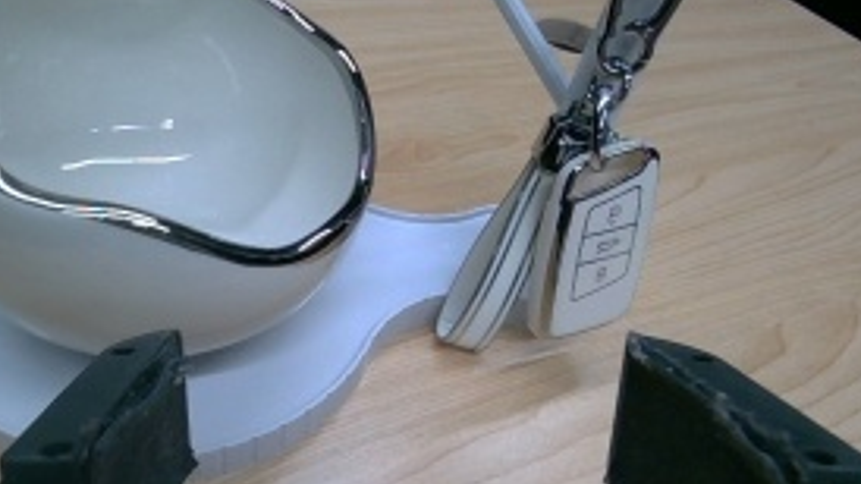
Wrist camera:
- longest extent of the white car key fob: 2.6 inches
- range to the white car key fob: 8.9 inches
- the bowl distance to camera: 9.5 inches
